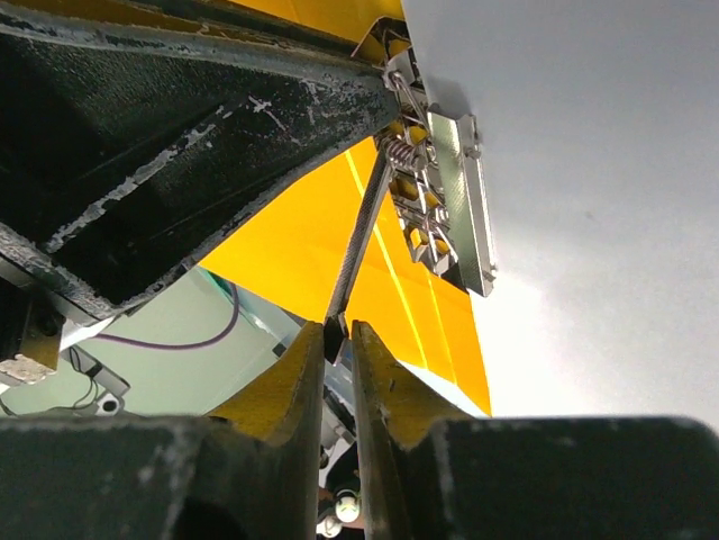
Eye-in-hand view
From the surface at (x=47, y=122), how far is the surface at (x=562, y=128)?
Approximately 9.3 cm
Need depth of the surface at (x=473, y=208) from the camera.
Approximately 12.2 cm
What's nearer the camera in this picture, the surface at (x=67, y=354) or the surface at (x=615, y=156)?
The surface at (x=615, y=156)
